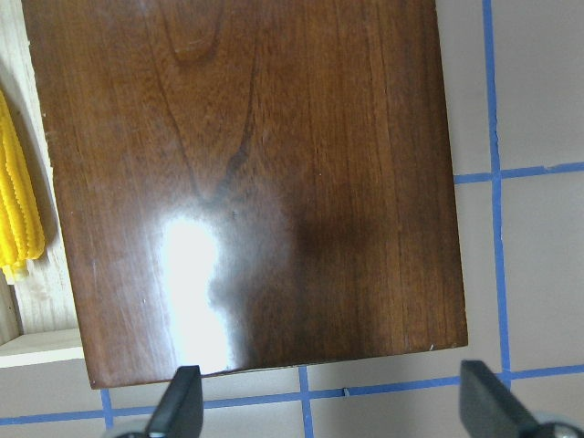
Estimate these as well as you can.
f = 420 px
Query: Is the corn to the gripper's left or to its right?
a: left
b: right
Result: a
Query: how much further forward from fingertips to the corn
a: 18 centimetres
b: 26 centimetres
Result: a
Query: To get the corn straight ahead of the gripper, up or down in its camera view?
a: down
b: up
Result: b
